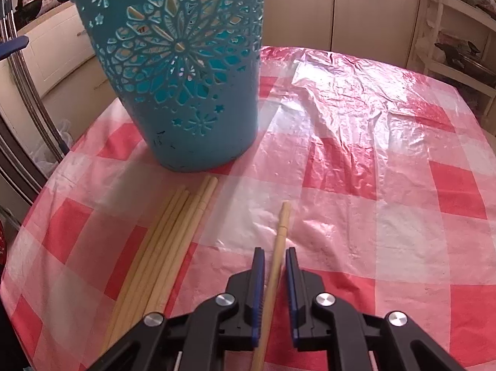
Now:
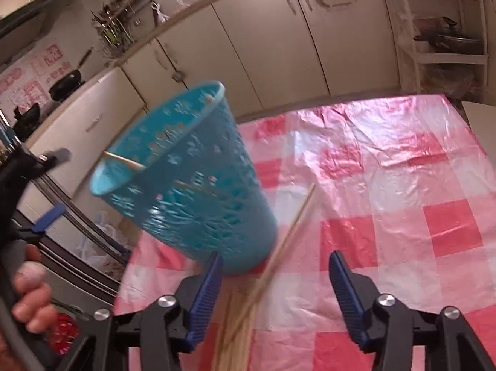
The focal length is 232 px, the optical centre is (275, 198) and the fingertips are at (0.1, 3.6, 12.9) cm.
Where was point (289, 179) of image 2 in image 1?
[282, 94]
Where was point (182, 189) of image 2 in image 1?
out of view
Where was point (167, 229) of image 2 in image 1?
[135, 51]
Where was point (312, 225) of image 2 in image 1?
[301, 139]
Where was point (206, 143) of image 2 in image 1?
out of view
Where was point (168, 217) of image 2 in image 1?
[145, 26]
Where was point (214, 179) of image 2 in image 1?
[225, 3]
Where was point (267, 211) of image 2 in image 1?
[256, 99]
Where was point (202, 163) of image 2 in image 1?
out of view
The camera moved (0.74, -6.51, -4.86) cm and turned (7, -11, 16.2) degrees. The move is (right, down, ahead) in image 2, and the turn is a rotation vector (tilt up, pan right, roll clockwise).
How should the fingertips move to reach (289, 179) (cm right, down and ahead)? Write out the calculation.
In image 1: (282, 94)
Lens distortion: too large to triangulate
Depth by eye ≈ 29.2 cm
Right of the camera = (x - centre x) * depth / focal length = (289 - 275) * 29.2 / 232 = 1.8 cm
Down from the camera = (y - centre y) * depth / focal length = (179 - 198) * 29.2 / 232 = -2.4 cm
From the fingertips = (right, down, depth) - fingertips = (1.8, -2.4, 29.2) - (0.1, 3.6, 12.9) = (1.7, -6.0, 16.3) cm
Between the fingers? no
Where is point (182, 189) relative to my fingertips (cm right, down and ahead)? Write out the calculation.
In image 1: out of view, so can't triangulate
Depth by eye ≈ 13.5 cm
Right of the camera ≈ -5.8 cm
Down from the camera ≈ -0.6 cm
From the fingertips = (right, down, depth) - fingertips = (-5.8, -0.6, 13.5) - (0.1, 3.6, 12.9) = (-5.9, -4.2, 0.6) cm
Between the fingers? no
